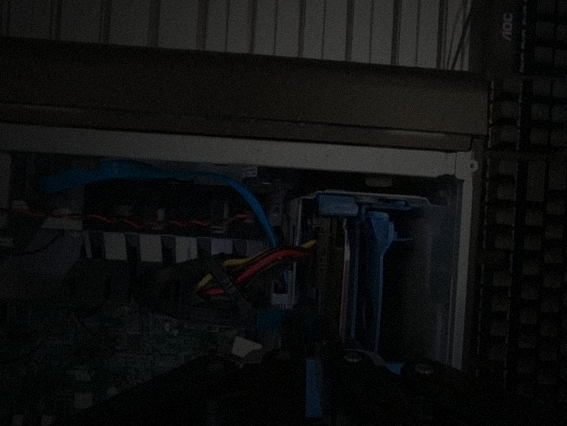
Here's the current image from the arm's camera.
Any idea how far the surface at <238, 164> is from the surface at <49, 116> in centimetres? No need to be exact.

Around 8 cm.

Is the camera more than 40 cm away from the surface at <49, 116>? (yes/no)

No

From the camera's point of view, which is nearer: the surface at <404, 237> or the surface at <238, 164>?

The surface at <238, 164>, by the look of it.

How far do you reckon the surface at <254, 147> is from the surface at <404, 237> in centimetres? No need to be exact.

Roughly 10 cm in a straight line.

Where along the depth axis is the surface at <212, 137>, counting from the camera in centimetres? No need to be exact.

It's roughly 17 cm from the lens.

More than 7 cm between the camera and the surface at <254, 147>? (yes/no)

Yes

